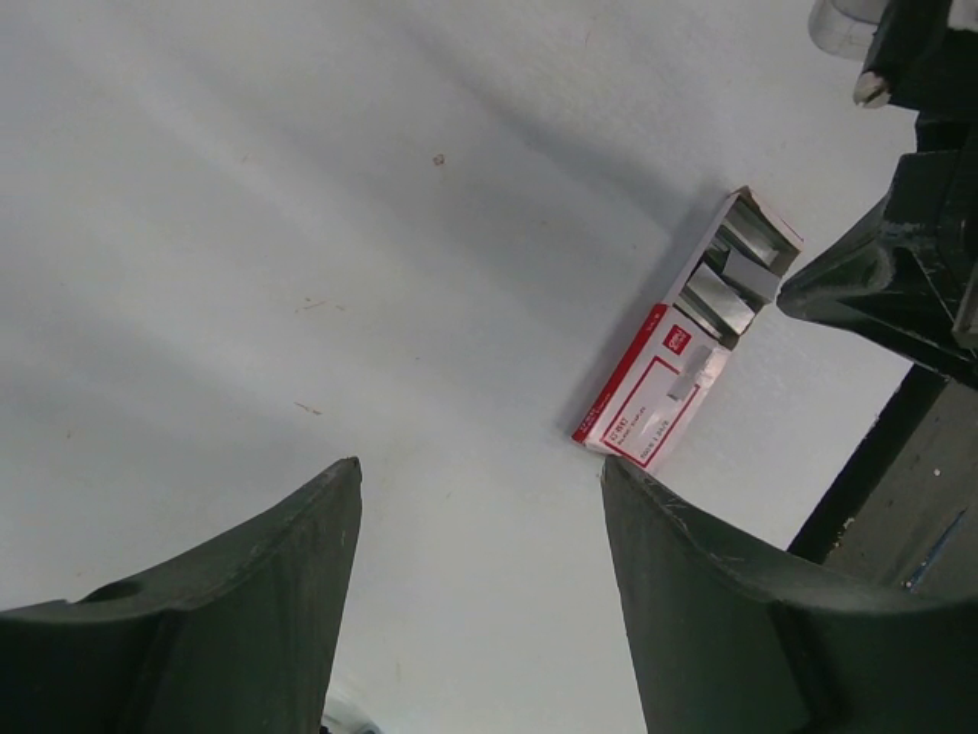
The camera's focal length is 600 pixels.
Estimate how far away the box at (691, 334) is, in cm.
26.7
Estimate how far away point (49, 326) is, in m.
0.199
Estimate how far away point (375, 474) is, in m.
0.238
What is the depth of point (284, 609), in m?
0.092
